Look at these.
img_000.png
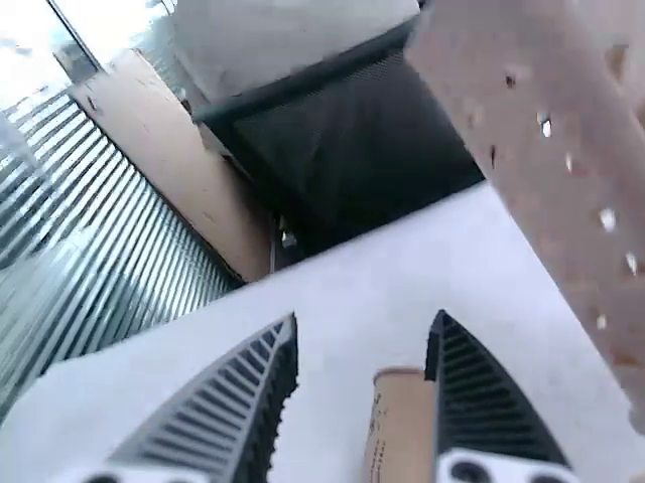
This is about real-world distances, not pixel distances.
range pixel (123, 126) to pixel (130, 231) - 27.5 cm
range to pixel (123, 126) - 107.6 cm
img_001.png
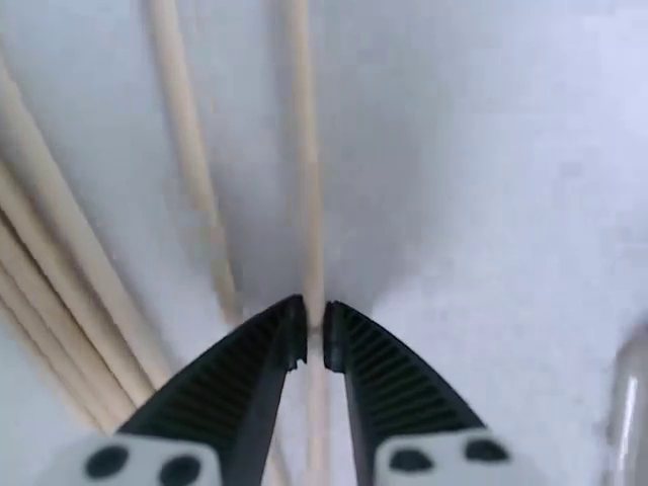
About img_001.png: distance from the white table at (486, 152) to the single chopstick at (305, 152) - 4.8 cm
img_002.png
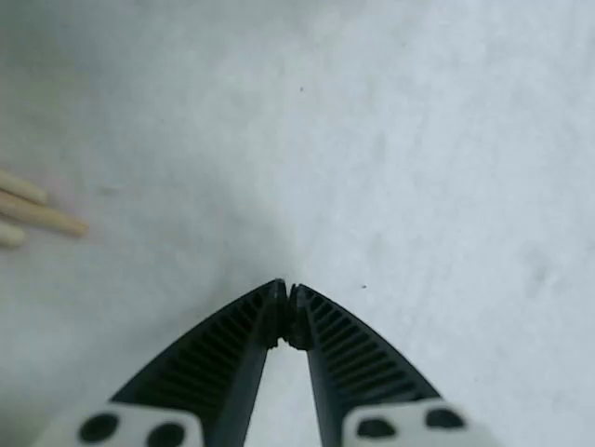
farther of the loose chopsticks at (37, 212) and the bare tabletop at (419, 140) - the bare tabletop
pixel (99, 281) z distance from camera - 12.3 cm
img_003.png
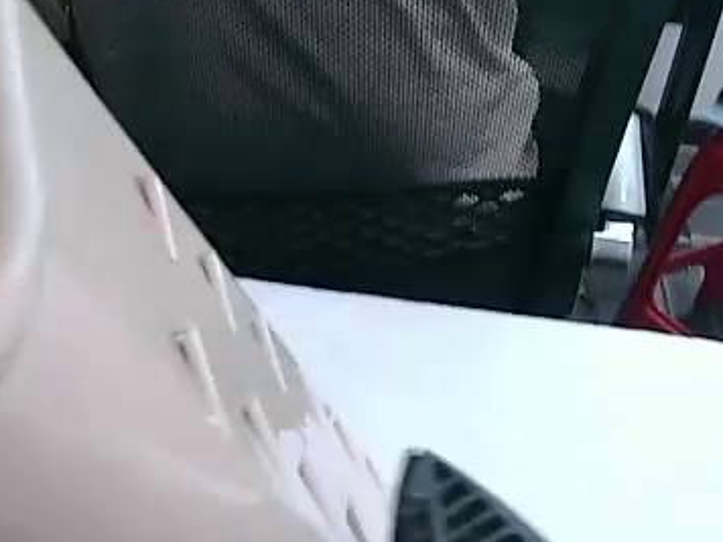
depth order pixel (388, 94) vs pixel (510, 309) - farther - pixel (510, 309)
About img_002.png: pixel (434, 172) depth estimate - 13.8 cm
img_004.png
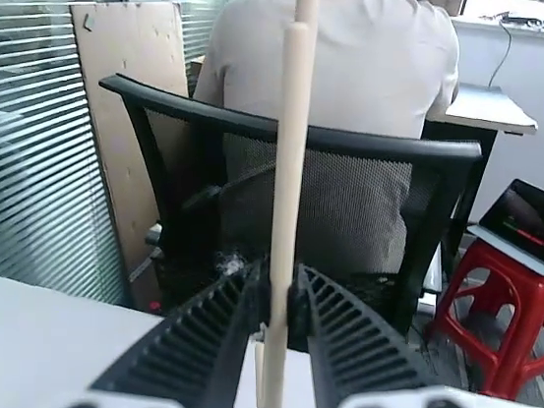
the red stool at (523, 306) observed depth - 117.2 cm
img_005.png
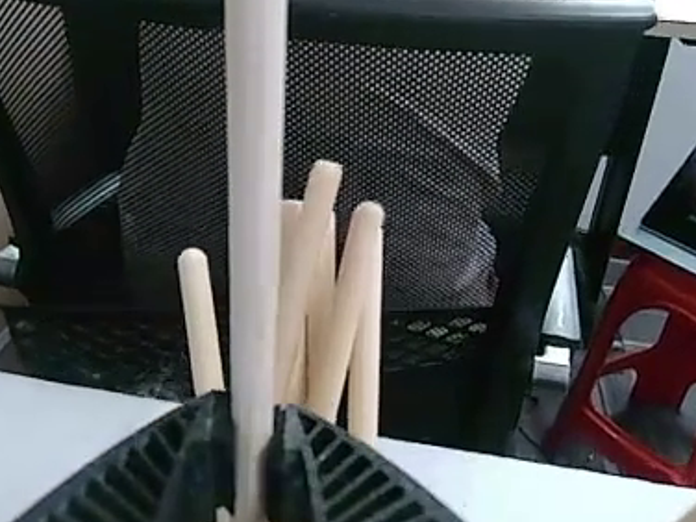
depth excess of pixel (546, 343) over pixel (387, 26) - 26.1 cm
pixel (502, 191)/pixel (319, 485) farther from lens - pixel (502, 191)
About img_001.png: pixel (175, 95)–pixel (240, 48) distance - 1.9 cm
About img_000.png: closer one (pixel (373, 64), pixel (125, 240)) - pixel (373, 64)
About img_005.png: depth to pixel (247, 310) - 12.4 cm
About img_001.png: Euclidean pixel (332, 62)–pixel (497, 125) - 4.5 cm
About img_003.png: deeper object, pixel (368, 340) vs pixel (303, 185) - pixel (303, 185)
